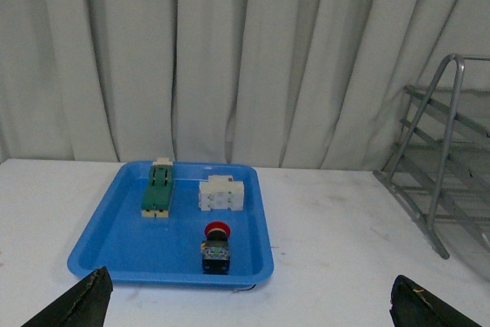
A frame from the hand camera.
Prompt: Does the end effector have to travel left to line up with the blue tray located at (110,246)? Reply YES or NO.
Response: YES

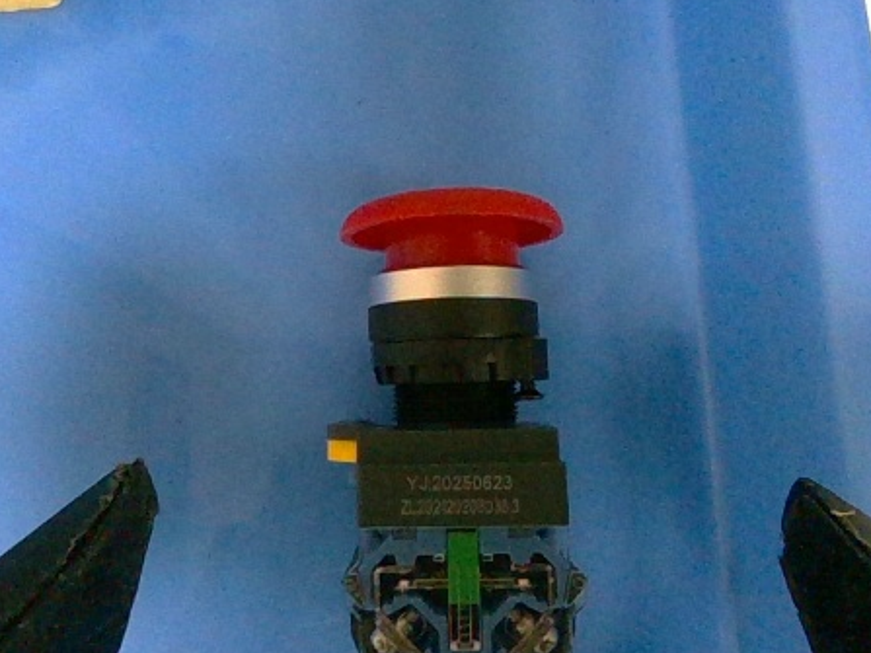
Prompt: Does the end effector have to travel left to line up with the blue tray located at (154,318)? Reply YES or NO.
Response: YES

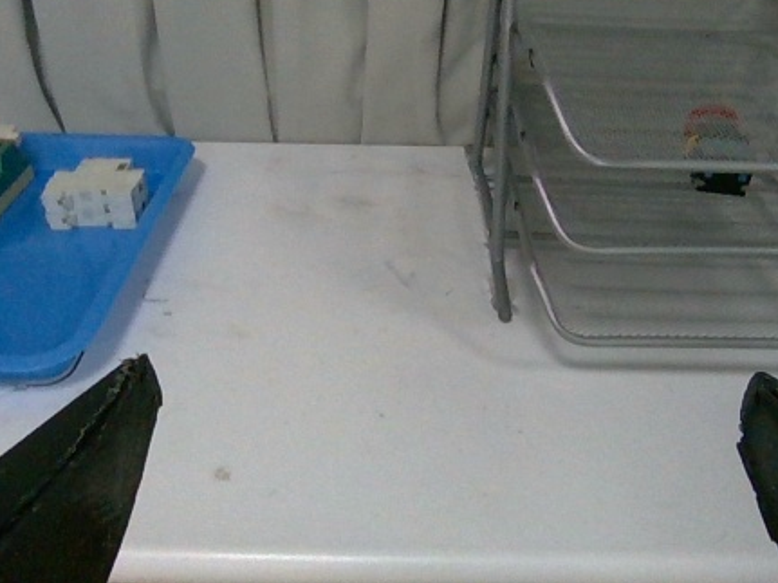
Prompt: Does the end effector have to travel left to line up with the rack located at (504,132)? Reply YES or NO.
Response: NO

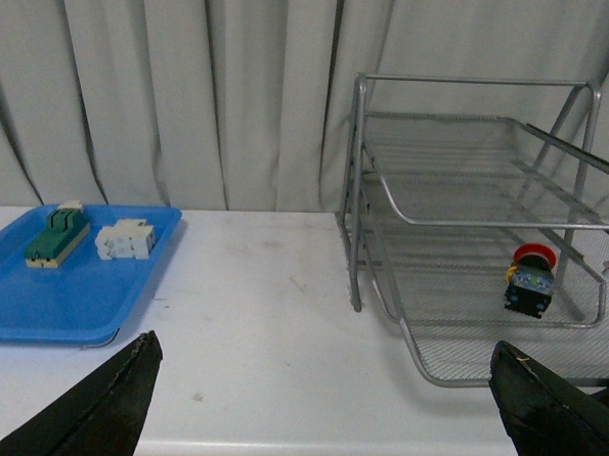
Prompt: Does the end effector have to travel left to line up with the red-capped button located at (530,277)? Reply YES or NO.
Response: NO

